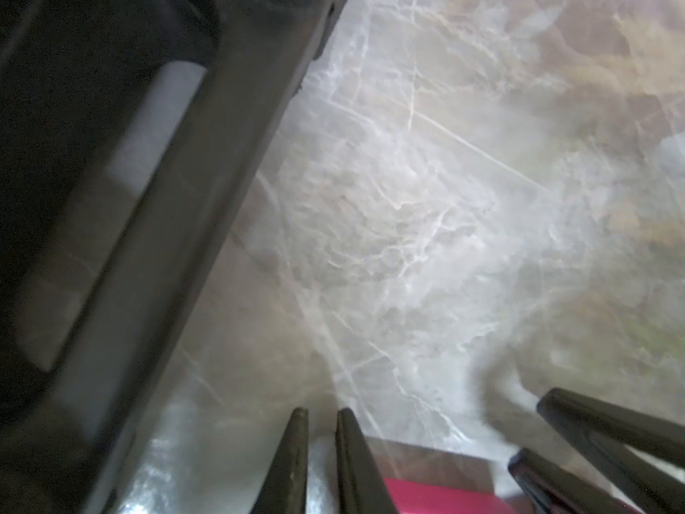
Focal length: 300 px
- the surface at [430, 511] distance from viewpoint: 0.094 metres.
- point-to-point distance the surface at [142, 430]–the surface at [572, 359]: 0.161 metres.
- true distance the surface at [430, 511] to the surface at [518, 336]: 0.068 metres.
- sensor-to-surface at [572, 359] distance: 0.131 metres.
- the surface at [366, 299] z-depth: 0.107 metres.
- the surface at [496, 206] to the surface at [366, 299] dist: 0.065 metres.
